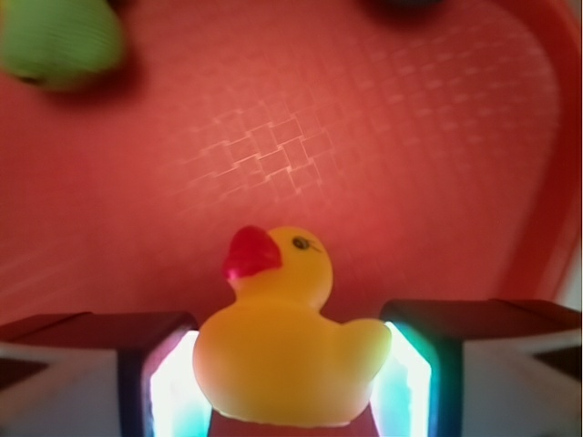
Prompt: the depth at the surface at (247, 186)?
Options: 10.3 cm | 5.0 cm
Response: 10.3 cm

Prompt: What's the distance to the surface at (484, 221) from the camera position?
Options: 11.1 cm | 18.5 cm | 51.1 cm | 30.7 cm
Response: 11.1 cm

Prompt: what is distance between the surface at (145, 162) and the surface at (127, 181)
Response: 0.9 cm

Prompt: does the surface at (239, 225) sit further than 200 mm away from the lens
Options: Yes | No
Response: No

